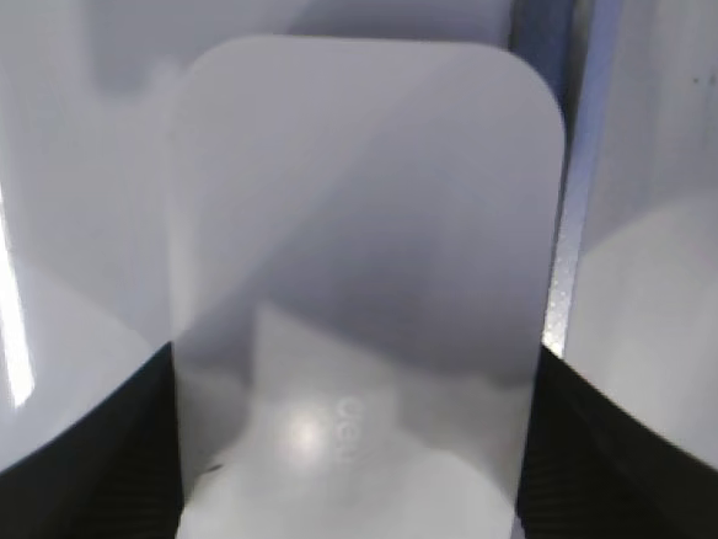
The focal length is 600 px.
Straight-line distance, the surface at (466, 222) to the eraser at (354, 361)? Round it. 3 cm.
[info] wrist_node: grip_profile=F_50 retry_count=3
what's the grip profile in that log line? the grip profile is F_50.
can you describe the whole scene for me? a pale, round-cornered block fills the middle of the view, with dark gripper fingers on either side of it near the bottom. behind it is a smooth light surface with a bluish-grey strip running down the right. the picture is blurry, with soft shadows and a bright streak on the left.
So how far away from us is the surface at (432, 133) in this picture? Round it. 9 cm.
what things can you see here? a pale rounded block, a smooth light surface with a grey strip along it, and dark gripper fingers at the bottom corners.
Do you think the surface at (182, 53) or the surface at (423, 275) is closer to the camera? The surface at (423, 275).
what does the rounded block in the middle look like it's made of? it looks like smooth, slightly shiny plastic.
